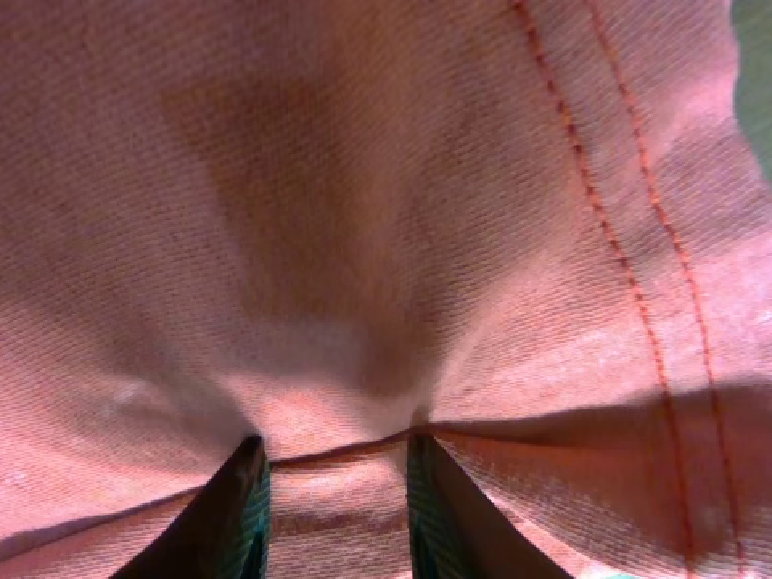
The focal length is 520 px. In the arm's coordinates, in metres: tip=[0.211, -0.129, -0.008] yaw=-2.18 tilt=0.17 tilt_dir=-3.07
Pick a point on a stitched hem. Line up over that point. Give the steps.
Stitched hem: at (629, 192)
Where the gripper would land: (331, 464)
Gap right in the picture ≈ 0.041 m
Gap up in the picture ≈ 0.053 m
Picture right, in the arm's axes = (cos(yaw), sin(yaw)) = (cos(-2.18), sin(-2.18)) = (-0.572, -0.820)
Picture up, in the arm's axes = (-sin(yaw), cos(yaw)) = (0.820, -0.572)
Move = gap right * picture right + gap up * picture up = 0.041 * (-0.572, -0.820) + 0.053 * (0.820, -0.572) = (0.020, -0.064) m
Goal = tip + move = (0.211, -0.129) + (0.020, -0.064) = (0.231, -0.193) m
Length of the move = sqrt(0.020^2 + (-0.064)^2) = 0.067 m
Lined up to begin with (within 0.02 m)? 0.067 >= 0.02, so no
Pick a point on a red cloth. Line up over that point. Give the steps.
Red cloth: at (306, 192)
Where the gripper would land: (331, 464)
Gap right in the picture ≈ -0.003 m
Gap up in the picture ≈ 0.054 m
Picture right, in the arm's axes = (cos(yaw), sin(yaw)) = (cos(-2.18), sin(-2.18)) = (-0.572, -0.820)
Picture up, in the arm's axes = (-sin(yaw), cos(yaw)) = (0.820, -0.572)
Move = gap right * picture right + gap up * picture up = -0.003 * (-0.572, -0.820) + 0.054 * (0.820, -0.572) = (0.046, -0.028) m
Goal = tip + move = (0.211, -0.129) + (0.046, -0.028) = (0.257, -0.157) m
Length of the move = sqrt(0.046^2 + (-0.028)^2) = 0.054 m
Lined up to begin with (within 0.02 m)? 0.054 >= 0.02, so no
